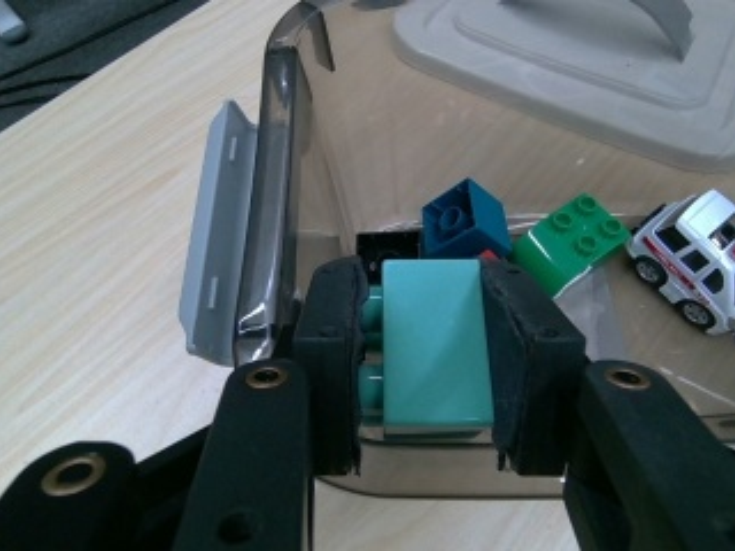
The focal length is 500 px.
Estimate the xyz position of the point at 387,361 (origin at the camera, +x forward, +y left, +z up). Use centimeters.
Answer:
(9.4, -0.4, -1.6)

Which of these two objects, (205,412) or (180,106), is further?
(180,106)

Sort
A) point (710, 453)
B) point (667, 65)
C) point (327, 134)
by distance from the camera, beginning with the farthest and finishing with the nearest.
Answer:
point (667, 65)
point (327, 134)
point (710, 453)

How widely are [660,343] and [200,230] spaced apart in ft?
0.706

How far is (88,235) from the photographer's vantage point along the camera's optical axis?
286 millimetres

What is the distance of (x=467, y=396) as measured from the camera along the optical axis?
9.0 centimetres

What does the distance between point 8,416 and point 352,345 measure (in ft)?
0.799

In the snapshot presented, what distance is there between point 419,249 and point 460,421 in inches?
6.12

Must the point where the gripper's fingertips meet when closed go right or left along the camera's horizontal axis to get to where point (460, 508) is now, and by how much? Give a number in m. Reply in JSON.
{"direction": "right", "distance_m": 0.029}

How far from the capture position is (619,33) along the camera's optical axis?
1.051 feet

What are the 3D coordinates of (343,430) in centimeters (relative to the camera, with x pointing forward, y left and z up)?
(7.8, 0.4, -2.4)

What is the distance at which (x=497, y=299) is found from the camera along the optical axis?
0.295ft

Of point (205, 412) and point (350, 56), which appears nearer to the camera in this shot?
point (205, 412)

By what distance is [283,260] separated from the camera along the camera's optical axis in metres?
0.128

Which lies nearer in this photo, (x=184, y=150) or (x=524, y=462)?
(x=524, y=462)

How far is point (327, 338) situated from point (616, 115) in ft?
0.936

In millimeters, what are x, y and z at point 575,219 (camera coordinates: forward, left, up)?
(244, -102, 28)

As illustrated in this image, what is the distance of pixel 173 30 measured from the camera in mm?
363

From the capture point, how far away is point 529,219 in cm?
27.3

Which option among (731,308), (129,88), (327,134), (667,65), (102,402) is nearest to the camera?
(327,134)

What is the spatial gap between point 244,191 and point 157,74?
0.237m

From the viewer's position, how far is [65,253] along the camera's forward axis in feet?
0.923

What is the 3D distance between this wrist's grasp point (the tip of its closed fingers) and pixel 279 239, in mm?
42

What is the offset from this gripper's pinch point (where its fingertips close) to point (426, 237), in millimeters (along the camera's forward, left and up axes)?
(140, -19, 27)

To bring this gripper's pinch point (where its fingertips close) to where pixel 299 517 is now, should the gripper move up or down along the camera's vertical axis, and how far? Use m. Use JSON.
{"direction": "down", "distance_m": 0.017}

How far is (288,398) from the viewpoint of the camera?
0.068 metres
